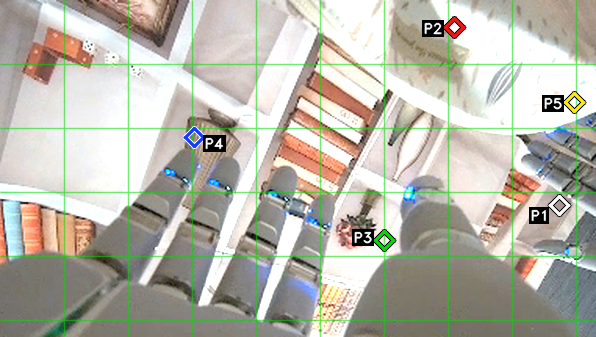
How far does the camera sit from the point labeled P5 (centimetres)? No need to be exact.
about 18 cm
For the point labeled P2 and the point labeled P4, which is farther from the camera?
the point labeled P4
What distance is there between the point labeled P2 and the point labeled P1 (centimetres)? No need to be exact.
about 89 cm
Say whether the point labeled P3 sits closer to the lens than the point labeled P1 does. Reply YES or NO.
YES
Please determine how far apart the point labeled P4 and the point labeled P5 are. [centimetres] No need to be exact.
about 41 cm
